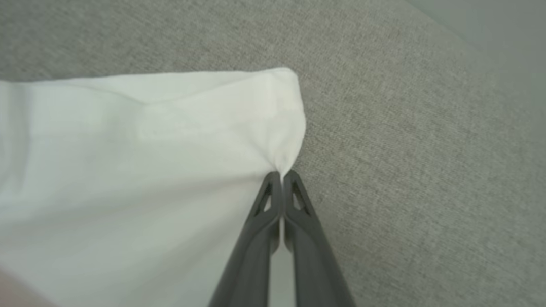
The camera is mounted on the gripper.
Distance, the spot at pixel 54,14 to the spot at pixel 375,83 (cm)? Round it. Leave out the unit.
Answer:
16
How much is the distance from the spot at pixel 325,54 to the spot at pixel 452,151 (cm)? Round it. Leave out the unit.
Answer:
9
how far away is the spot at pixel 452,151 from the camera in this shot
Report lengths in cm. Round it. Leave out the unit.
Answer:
14
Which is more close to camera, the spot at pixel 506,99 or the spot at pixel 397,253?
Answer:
spot at pixel 397,253
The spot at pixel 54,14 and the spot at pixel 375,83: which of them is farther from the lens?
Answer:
spot at pixel 375,83
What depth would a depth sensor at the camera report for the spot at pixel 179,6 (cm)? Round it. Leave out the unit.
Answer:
12
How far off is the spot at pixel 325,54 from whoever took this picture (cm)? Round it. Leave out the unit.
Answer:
14
